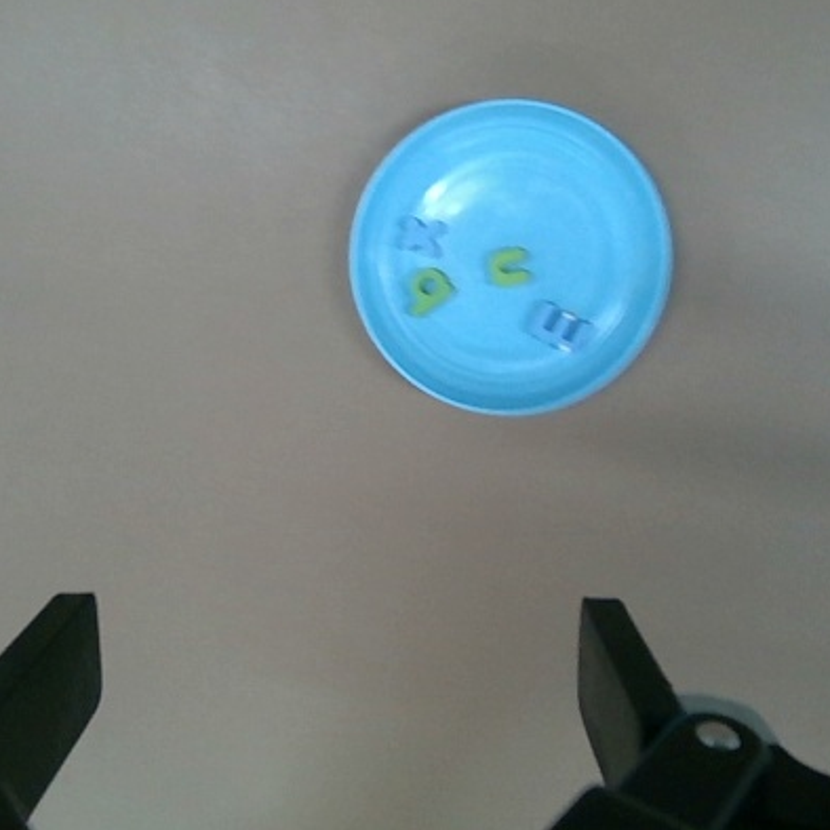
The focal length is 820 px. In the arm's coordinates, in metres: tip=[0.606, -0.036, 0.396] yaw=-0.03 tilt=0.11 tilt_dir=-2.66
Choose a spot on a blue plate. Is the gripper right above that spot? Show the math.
Blue plate: at (531, 171)
Where the gripper would land: (431, 344)
Error right in the picture ~ 0.066 m
Error up in the picture ~ 0.113 m
Picture right, in the arm's axes = (cos(yaw), sin(yaw)) = (cos(-0.03), sin(-0.03)) = (1.000, -0.030)
Picture up, in the arm's axes = (-sin(yaw), cos(yaw)) = (0.030, 1.000)
Move = error right * picture right + error up * picture up = 0.066 * (1.000, -0.030) + 0.113 * (0.030, 1.000) = (0.069, 0.111) m
Goal = tip + move = (0.606, -0.036) + (0.069, 0.111) = (0.675, 0.075) m
Distance to move = sqrt(0.069**2 + 0.111**2) = 0.131 m
Lined up (within 0.02 m)? 0.131 >= 0.02, so no
